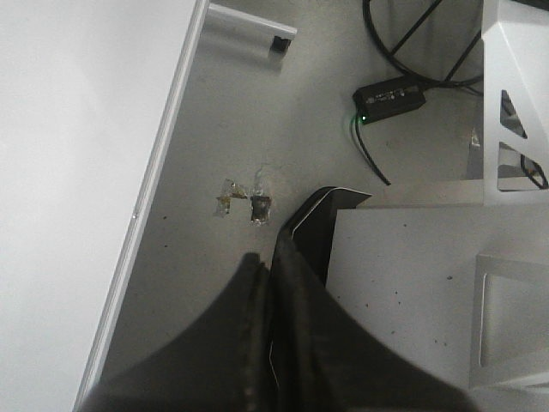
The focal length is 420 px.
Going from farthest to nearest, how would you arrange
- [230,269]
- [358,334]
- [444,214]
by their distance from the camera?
[230,269] > [444,214] > [358,334]

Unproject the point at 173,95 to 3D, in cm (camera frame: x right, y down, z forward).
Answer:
(-9.1, -8.2, 37.9)

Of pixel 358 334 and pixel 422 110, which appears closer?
pixel 358 334

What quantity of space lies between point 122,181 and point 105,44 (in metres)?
0.103

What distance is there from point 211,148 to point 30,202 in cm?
82.8

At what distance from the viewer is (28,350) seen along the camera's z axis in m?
0.275

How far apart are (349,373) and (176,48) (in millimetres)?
362

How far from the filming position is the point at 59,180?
285 mm

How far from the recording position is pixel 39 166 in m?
0.271

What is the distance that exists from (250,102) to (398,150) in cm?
43.2

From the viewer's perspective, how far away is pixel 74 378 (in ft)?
1.020

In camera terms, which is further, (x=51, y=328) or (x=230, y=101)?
(x=230, y=101)

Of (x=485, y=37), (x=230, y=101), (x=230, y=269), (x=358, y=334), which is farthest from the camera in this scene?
(x=230, y=101)

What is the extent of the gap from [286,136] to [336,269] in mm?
431

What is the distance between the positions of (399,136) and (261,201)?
441 millimetres

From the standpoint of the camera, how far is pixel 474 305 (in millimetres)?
516

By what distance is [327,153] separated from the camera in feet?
3.742

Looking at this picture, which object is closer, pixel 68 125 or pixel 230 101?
pixel 68 125

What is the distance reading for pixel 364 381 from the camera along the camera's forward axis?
0.062 meters

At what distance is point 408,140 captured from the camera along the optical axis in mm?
1192

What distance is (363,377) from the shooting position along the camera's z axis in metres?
0.063

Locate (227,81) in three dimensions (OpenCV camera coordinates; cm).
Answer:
(-12.9, -28.4, 114.0)

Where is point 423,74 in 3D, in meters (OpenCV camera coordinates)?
(0.437, -0.333, 1.250)
